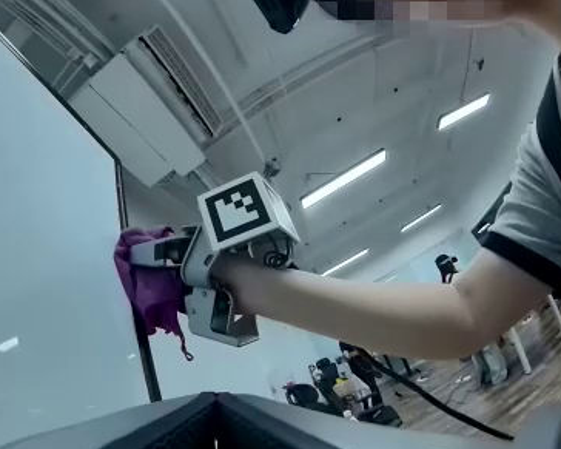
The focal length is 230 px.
[INFO] distance camera to the cloth (cm): 22
[INFO] pixel (415,201) depth from viewpoint (cm): 574
[INFO] depth reading for pixel (409,232) (cm): 621
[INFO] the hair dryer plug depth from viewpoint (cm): Not in the image.
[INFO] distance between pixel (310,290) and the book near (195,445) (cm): Not in view.
